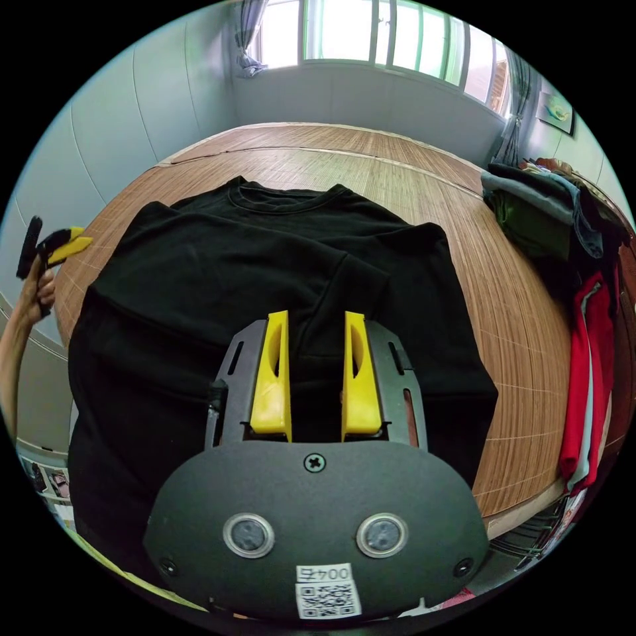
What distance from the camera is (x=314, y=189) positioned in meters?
0.503

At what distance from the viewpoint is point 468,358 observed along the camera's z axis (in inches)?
9.76

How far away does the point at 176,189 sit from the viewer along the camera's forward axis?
1.846 ft

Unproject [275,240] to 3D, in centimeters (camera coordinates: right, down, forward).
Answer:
(-8.5, -17.6, 37.0)

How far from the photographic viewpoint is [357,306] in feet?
0.992

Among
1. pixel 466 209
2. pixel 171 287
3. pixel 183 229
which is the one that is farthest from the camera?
pixel 466 209

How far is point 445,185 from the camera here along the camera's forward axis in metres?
0.611

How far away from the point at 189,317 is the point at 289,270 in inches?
7.85

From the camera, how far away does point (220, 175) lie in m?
0.583

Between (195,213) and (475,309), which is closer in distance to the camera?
(475,309)

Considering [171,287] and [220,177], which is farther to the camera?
[220,177]

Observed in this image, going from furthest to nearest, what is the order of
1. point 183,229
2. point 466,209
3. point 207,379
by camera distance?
point 466,209, point 183,229, point 207,379

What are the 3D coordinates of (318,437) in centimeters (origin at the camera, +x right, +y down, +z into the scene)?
(0.4, 14.9, 21.7)

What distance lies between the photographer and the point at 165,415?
207 millimetres

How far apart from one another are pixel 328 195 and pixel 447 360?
482 millimetres

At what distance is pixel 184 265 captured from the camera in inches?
13.34

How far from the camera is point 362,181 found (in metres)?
0.544

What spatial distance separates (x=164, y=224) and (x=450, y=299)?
0.753 m

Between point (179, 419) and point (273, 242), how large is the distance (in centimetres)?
36.7

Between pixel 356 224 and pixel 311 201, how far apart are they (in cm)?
14.6

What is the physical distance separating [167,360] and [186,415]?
96 mm

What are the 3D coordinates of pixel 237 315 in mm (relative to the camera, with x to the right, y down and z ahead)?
(-127, -13, 290)

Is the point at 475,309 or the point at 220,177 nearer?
the point at 475,309
